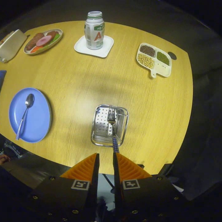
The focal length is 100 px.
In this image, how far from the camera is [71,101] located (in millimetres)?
308

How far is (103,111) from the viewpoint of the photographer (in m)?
0.310

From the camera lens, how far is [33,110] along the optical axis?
281mm

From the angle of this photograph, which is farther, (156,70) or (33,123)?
(156,70)

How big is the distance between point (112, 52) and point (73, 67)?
16.6cm

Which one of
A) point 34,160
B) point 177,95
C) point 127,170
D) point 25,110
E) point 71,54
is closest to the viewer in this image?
point 127,170

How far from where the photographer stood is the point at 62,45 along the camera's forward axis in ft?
0.991

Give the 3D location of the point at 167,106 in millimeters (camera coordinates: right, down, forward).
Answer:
(217, -20, 348)

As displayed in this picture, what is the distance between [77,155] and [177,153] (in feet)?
1.438

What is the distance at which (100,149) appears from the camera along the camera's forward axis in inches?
12.53

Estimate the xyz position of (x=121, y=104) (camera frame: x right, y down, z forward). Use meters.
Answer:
(0.035, -0.025, 0.326)

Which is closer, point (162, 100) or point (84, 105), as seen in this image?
point (84, 105)

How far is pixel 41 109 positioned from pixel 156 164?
0.512 meters

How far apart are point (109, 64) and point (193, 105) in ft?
1.437

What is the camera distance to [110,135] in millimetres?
307

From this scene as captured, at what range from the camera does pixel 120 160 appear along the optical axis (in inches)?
4.49

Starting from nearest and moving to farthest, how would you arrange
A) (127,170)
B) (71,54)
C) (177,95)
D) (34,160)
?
(127,170) → (71,54) → (177,95) → (34,160)

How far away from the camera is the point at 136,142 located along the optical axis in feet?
1.087

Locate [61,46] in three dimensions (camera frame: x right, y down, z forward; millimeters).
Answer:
(-203, -316, 301)

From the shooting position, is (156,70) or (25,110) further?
(156,70)

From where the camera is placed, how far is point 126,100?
0.329 metres

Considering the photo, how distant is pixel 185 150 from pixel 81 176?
48.0cm

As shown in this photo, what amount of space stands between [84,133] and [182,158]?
45.8 cm
